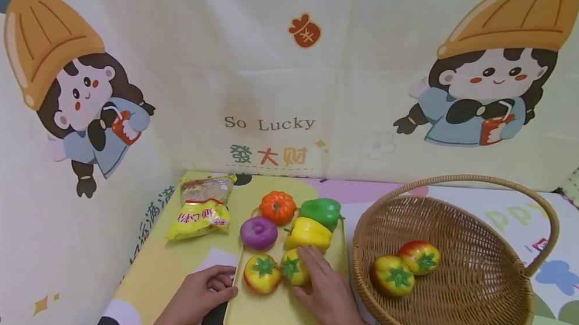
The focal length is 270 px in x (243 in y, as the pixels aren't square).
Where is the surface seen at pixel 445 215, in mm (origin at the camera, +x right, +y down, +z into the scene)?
(308, 118, 532)

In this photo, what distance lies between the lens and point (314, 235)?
0.536 m

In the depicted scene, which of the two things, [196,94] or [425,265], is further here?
[196,94]

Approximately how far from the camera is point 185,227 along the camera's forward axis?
1.834 ft

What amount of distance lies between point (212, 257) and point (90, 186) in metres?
0.271

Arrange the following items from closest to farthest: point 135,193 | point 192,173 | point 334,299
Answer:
point 334,299 → point 135,193 → point 192,173

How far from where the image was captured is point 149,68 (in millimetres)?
548

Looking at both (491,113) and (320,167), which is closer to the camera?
(491,113)

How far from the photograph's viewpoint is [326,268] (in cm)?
43.4

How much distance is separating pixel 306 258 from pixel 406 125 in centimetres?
39.0

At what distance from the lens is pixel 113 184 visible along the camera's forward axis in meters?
0.554

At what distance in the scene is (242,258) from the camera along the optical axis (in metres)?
0.544

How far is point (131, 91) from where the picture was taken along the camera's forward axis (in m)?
0.575

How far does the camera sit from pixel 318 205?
0.573 meters

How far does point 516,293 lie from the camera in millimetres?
412

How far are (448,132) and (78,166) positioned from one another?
2.371ft

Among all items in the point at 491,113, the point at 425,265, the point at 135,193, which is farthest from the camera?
the point at 135,193

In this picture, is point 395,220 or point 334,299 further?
point 395,220

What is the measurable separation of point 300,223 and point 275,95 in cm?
30.8

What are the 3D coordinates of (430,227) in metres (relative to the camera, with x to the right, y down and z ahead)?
(0.290, 0.149, 0.551)

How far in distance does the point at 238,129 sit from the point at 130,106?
0.799 feet

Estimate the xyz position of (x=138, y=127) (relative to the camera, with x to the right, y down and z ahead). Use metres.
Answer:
(-0.353, -0.092, 0.623)

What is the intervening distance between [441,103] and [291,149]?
1.128 ft
